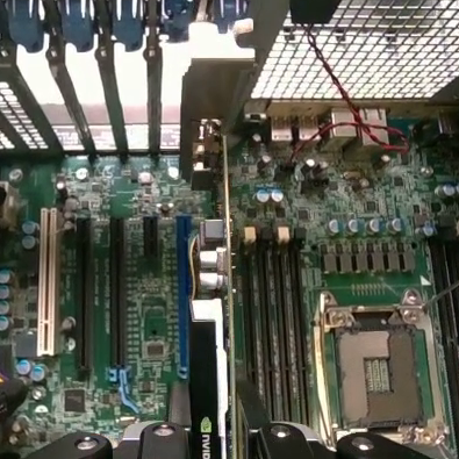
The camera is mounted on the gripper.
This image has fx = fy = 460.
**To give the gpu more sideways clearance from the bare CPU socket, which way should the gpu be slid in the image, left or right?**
left

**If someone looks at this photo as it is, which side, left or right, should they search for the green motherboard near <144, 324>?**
left

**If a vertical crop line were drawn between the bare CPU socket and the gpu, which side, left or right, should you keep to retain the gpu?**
left

